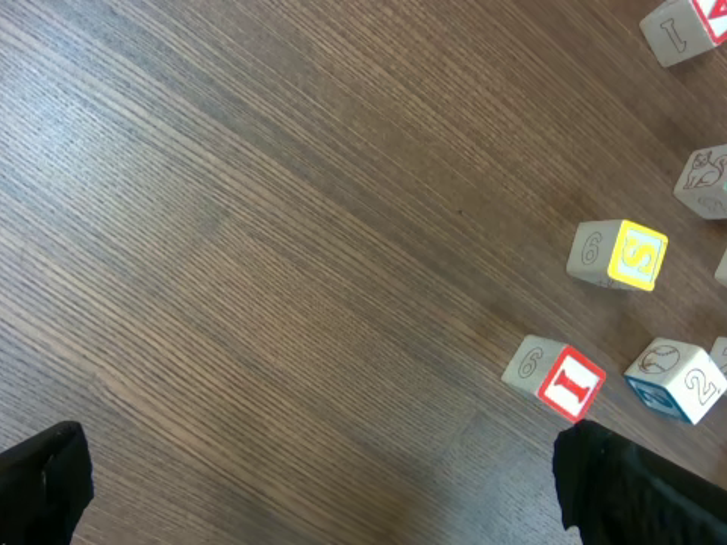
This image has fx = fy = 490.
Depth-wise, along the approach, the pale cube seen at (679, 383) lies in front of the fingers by 0.132m.
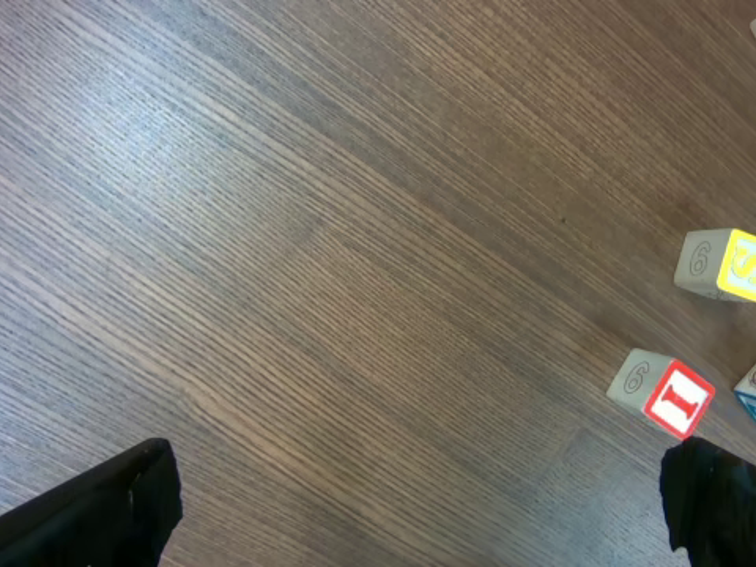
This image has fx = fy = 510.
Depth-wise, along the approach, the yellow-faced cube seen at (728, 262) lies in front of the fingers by 0.150m.
